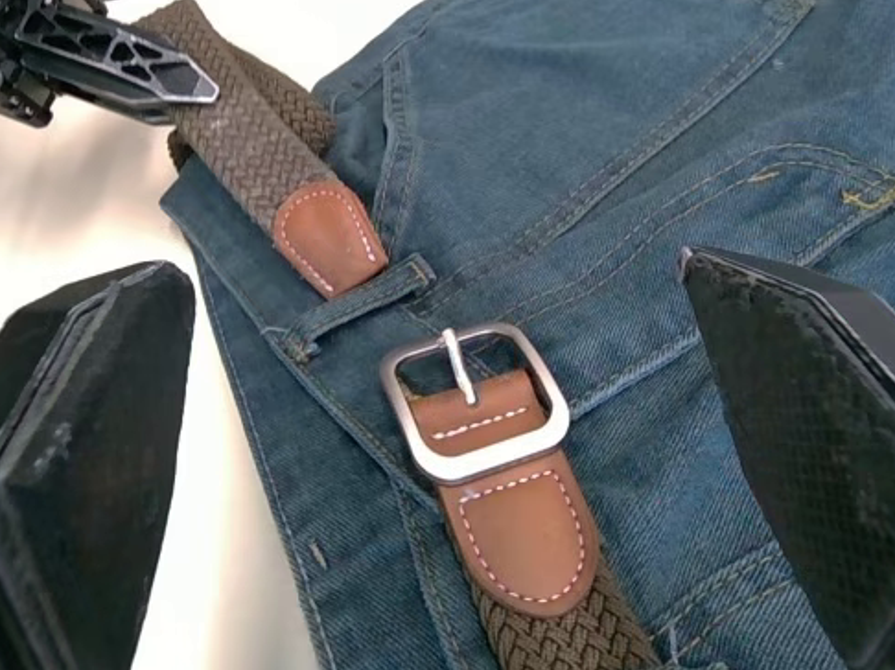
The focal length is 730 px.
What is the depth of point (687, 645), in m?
0.142
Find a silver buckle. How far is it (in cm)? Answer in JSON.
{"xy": [442, 468], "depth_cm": 17.0}
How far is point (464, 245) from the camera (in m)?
0.251
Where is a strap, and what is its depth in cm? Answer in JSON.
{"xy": [242, 137], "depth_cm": 25.7}
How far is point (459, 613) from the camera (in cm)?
15.8
